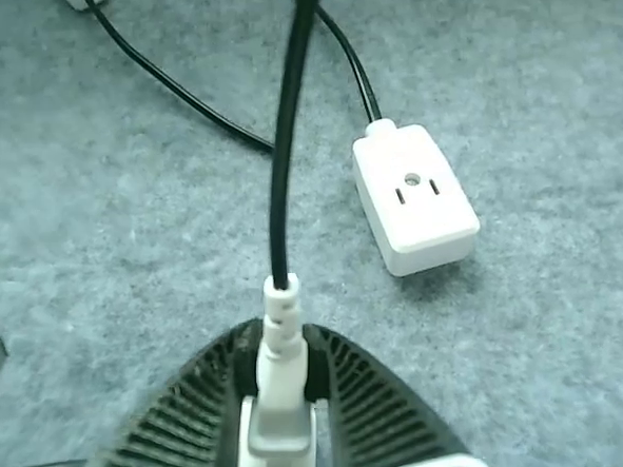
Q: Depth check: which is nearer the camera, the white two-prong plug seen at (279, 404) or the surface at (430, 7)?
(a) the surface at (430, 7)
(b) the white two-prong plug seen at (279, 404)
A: b
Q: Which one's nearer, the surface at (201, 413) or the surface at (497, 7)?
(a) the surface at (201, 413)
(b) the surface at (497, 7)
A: a
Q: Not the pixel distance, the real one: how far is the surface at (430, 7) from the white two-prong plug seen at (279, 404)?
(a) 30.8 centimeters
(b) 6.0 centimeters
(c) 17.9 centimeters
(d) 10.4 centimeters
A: c
